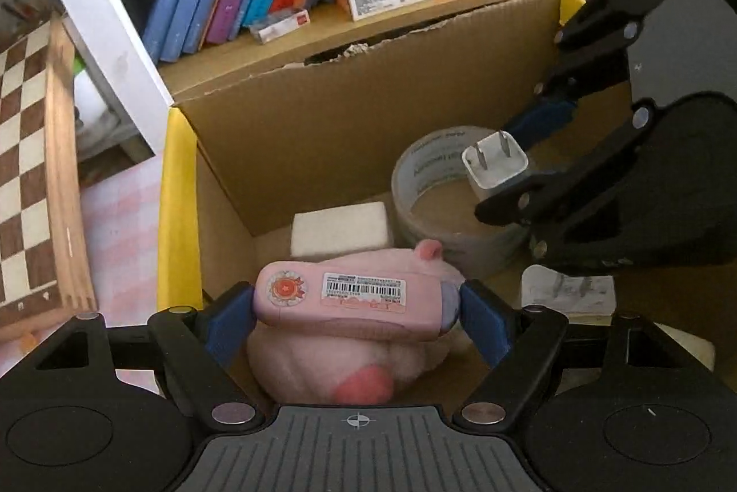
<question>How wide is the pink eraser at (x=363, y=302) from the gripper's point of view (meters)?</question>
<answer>0.024</answer>
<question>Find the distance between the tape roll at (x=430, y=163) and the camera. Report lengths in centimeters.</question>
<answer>26.5</answer>
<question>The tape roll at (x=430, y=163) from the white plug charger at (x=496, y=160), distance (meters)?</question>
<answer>0.076</answer>
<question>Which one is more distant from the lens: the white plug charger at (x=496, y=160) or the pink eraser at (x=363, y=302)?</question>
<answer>white plug charger</answer>
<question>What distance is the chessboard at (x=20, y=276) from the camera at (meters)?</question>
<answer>0.231</answer>
